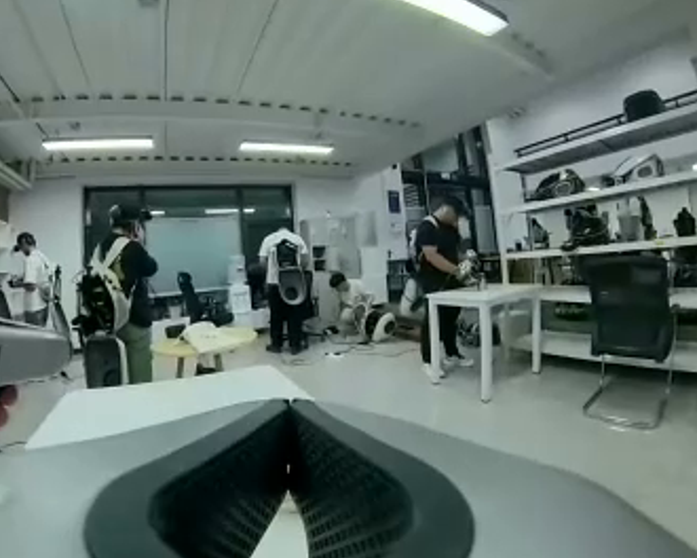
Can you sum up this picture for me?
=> It shows a workshop or lab with several people busy among tables and shelves, seen from behind a gripper.
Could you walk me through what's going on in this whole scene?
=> Several people are standing or crouching around a bright workshop-like room, and some of them wear backpack-like gear. There are pale tables, a dark office chair and shelves full of equipment along the right side. Dark ridged gripper fingers fill the bottom of the view.
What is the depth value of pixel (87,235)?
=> That's 391 centimetres.
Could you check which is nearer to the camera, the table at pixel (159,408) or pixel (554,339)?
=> The closer one is the table at pixel (159,408).
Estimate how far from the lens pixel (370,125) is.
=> It's roughly 396 centimetres from the lens.
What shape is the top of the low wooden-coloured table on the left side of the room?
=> Rounded
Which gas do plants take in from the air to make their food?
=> Carbon dioxide
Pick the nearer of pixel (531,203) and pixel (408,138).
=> The nearer one is pixel (531,203).
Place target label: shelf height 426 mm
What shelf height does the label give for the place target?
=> The label gives a shelf height of 426 mm.
